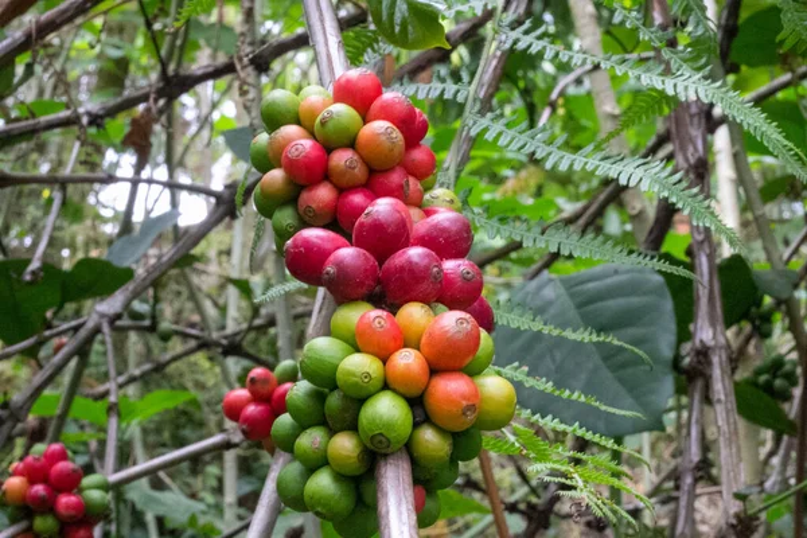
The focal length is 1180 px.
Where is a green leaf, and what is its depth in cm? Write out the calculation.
Location: (597, 361)
Opposite edges: (525, 284), (666, 404)
Apparent size = sqrt((666 - 525)**2 + (404 - 284)**2) = 185 px
Real size ~ 6.7 cm
Depth = focal length * real size / apparent size = 1180 * 6.7 / 185 = 42.7 cm
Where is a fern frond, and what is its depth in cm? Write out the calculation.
Location: (608, 168)
Opposite edges: (474, 120), (740, 241)
Apparent size = sqrt((740 - 474)**2 + (241 - 120)**2) = 292 px
Real size ~ 8.0 cm
Depth = focal length * real size / apparent size = 1180 * 8.0 / 292 = 32.3 cm
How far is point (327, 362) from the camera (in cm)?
27.8
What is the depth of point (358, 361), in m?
0.273
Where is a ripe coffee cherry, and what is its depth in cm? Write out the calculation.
Location: (383, 229)
Opposite edges: (369, 252), (401, 202)
Apparent size = sqrt((401 - 369)**2 + (252 - 202)**2) = 59 px
Real size ~ 1.4 cm
Depth = focal length * real size / apparent size = 1180 * 1.4 / 59 = 28.0 cm
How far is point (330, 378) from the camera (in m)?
0.279
